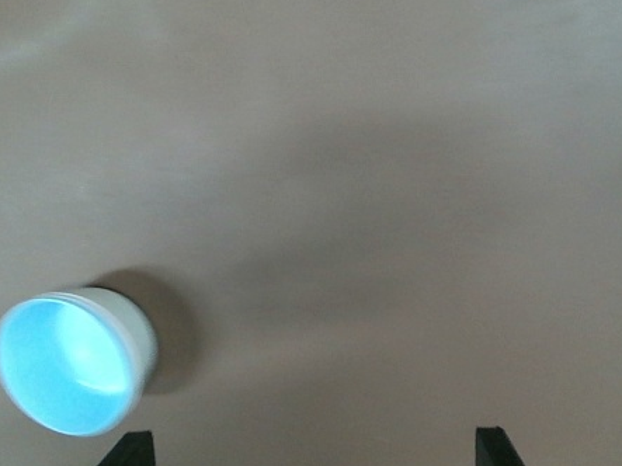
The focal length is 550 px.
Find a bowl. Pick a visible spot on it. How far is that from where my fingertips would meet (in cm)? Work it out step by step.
Where the fingertips would meet: pixel (315, 437), depth: about 16.4 cm
Bowl: pixel (66, 367), depth: about 47.4 cm
Forward = object depth - fingertip depth = 47.4 - 16.4 = 31.0 cm
Right of the fingertips: about -23.9 cm
Down from the fingertips: about 5.2 cm
Straight-line distance = sqrt(forward^2 + right^2 + down^2) = sqrt(31.0^2 + (-23.9)^2 + 5.2^2) = 39.5 cm
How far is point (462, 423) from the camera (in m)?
0.437
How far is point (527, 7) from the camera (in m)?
0.354
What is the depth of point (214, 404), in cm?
48.5
